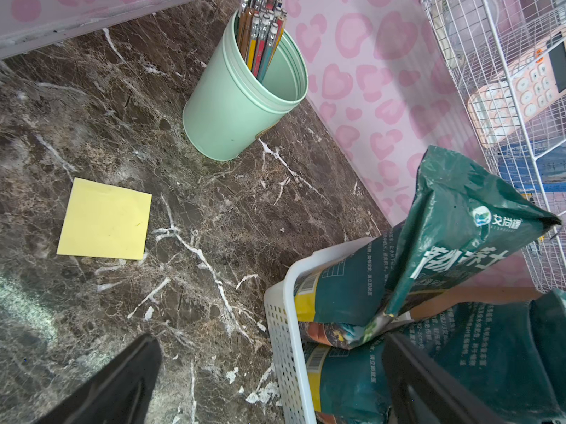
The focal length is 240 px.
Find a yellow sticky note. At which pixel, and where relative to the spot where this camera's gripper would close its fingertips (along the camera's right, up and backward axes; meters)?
[104,218], offset (-0.195, 0.044, -0.161)

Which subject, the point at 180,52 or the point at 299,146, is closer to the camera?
the point at 180,52

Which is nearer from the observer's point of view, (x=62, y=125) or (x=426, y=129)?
(x=62, y=125)

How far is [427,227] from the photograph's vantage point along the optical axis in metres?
0.188

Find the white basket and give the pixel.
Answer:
(284, 330)

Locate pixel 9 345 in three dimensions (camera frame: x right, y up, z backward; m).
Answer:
(-0.241, -0.110, -0.196)

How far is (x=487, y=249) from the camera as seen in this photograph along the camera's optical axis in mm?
222

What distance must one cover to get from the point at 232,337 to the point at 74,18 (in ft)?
1.428

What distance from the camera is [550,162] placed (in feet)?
1.238

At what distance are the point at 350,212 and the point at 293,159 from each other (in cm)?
19.3

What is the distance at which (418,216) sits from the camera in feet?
0.631

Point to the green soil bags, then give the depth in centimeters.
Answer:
[453,227], 19.4 centimeters

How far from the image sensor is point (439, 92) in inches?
18.47

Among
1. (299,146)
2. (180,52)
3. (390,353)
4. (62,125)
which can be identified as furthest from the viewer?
(299,146)

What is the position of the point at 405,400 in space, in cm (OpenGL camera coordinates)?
(4.3, -6.3, -8.7)

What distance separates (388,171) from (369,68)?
236mm

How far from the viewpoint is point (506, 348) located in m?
0.178

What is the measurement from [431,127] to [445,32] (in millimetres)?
240

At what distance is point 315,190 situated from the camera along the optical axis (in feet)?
1.662

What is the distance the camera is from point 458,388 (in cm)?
7.0
